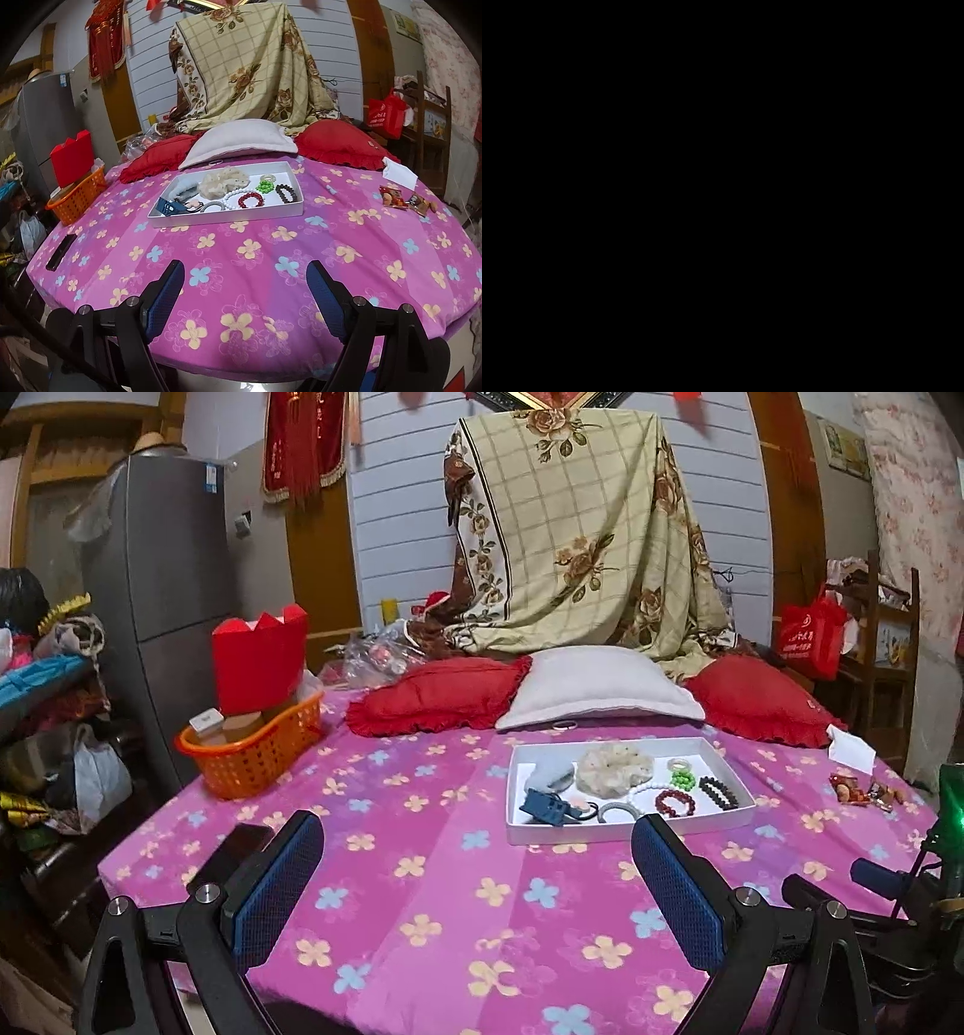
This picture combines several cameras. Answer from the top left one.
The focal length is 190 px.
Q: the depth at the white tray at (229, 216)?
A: The depth is 36.1 cm.
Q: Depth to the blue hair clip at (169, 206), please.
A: Around 36.4 cm.
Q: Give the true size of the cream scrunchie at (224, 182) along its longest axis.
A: around 13.0 cm
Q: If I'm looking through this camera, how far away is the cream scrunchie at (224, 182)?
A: It's roughly 44.5 cm from the lens.
